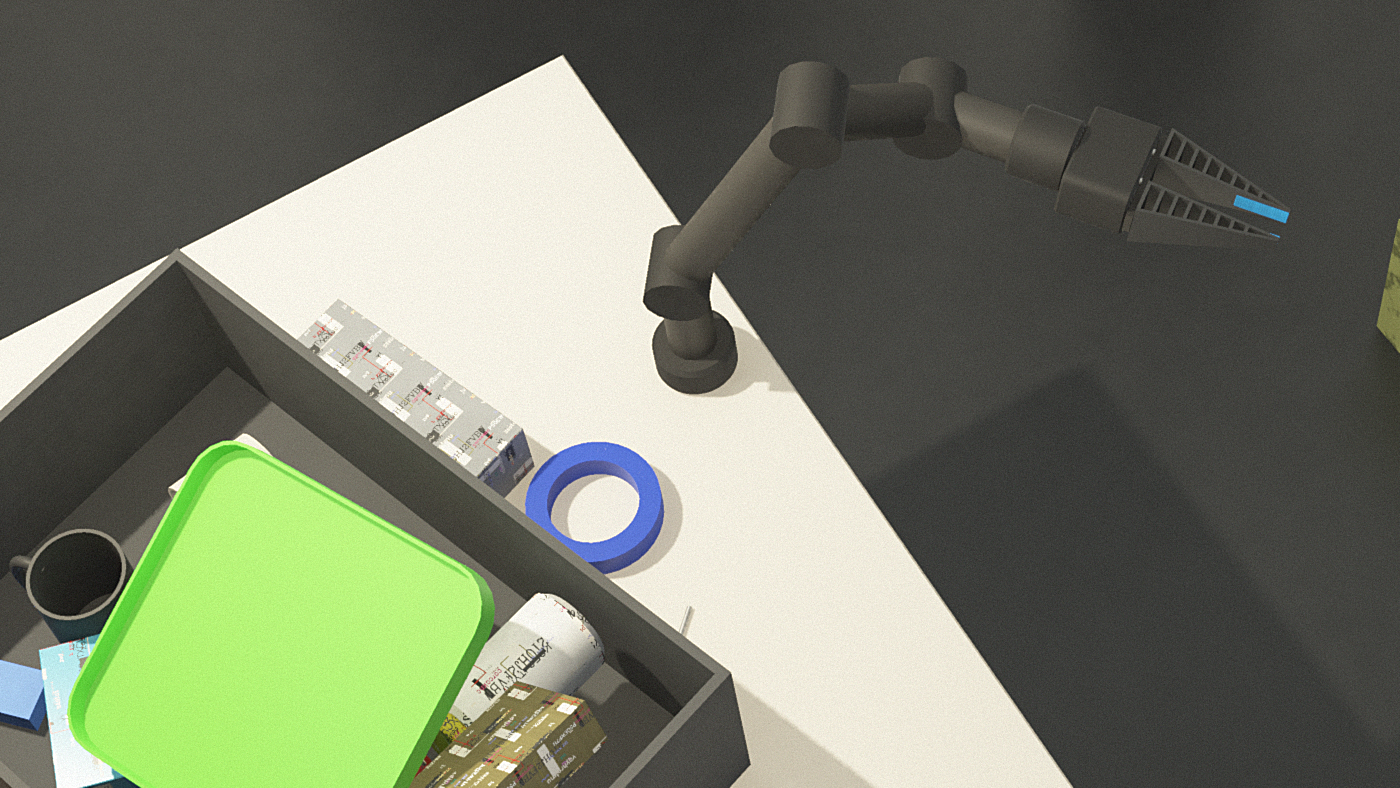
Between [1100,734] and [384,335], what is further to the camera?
[1100,734]

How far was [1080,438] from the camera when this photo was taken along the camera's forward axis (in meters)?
3.285

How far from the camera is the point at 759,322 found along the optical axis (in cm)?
341.1

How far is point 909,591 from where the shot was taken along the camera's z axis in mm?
2227

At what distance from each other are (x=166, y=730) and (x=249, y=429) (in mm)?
365

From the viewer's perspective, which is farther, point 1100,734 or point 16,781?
point 1100,734

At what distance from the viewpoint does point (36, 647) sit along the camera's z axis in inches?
89.64

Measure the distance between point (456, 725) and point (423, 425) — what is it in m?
0.319

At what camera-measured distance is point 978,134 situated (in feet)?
6.913

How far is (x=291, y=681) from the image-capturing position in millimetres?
2039

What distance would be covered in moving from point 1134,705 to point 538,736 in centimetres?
127.9

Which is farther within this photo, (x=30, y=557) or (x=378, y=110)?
(x=378, y=110)

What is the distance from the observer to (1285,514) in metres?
3.208

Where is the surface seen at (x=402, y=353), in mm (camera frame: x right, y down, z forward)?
(-247, -34, 2313)

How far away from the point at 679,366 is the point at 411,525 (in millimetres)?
257

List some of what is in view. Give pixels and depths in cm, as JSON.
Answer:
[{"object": "tray", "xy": [278, 640], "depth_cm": 205.3}]

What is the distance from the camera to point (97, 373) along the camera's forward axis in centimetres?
225.7

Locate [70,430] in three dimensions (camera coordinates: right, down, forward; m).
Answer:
(-0.513, 0.030, 2.272)
